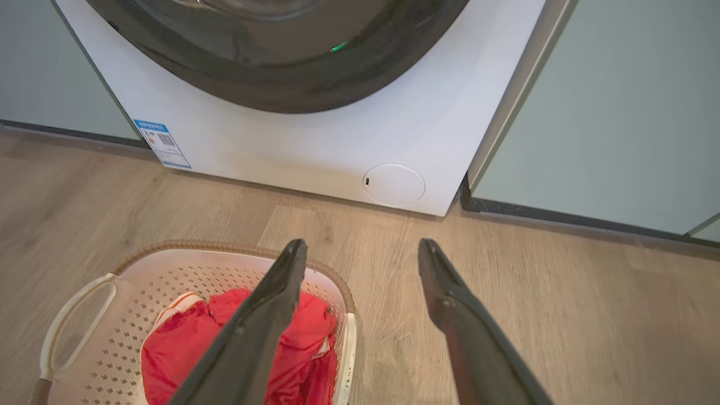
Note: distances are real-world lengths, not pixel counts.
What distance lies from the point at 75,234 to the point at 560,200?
89.1cm

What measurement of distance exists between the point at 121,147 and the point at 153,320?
20.53 inches

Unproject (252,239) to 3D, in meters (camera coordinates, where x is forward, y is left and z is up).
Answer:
(0.516, 0.194, -0.072)

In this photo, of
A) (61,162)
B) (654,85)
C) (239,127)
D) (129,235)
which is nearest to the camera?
(654,85)

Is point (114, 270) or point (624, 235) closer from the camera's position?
point (114, 270)

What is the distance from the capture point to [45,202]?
0.553 metres

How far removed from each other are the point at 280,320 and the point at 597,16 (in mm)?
388

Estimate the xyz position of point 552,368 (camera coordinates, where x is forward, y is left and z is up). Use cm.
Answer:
(40.2, -29.3, -25.2)

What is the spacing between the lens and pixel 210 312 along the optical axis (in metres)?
0.374

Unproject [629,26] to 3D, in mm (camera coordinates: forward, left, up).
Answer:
(262, -277, 178)

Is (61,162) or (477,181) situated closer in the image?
(477,181)

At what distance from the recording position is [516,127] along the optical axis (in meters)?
0.374

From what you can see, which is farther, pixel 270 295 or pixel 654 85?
pixel 654 85

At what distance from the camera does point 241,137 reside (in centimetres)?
46.2

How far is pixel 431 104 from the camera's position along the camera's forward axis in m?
0.355

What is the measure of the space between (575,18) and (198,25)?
1.347ft

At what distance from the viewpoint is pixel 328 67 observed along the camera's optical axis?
31.2cm

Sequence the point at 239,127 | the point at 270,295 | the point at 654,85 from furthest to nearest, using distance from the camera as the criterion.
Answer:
the point at 239,127 → the point at 654,85 → the point at 270,295

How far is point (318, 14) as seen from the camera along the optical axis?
28.9 centimetres

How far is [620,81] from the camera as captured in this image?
0.305 m

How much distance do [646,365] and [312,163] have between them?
62.9 cm

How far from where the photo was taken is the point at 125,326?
1.059 ft

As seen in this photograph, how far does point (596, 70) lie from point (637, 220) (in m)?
0.340
